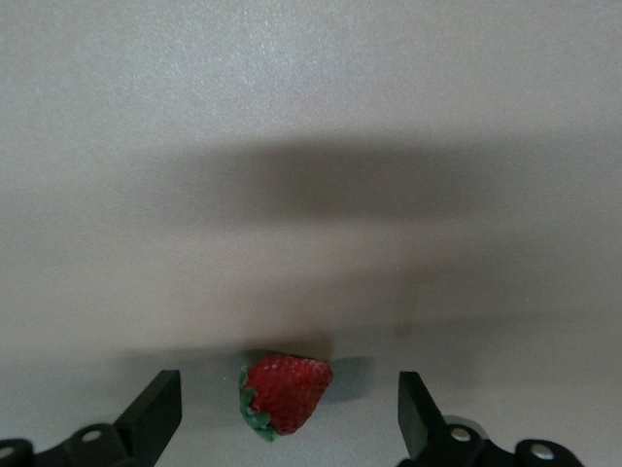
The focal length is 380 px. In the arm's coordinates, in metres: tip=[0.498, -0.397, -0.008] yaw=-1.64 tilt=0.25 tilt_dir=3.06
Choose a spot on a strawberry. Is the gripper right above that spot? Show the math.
Strawberry: pixel (285, 394)
Where the gripper would land: (290, 380)
Gap right in the picture ~ 0.000 m
Gap up in the picture ~ 0.012 m (measured parallel to the ground, though from here the point appears below the landing spot)
Picture right, in the arm's axes = (cos(yaw), sin(yaw)) = (cos(-1.64), sin(-1.64)) = (-0.069, -0.998)
Picture up, in the arm's axes = (-sin(yaw), cos(yaw)) = (0.998, -0.069)
Move = gap right * picture right + gap up * picture up = 0.000 * (-0.069, -0.998) + 0.012 * (0.998, -0.069) = (0.012, -0.001) m
Target = tip + move = (0.498, -0.397) + (0.012, -0.001) = (0.510, -0.398) m
Length of the move = sqrt(0.012**2 + (-0.001)**2) = 0.012 m
Lined up (within 0.02 m)? 0.012 < 0.02, so yes
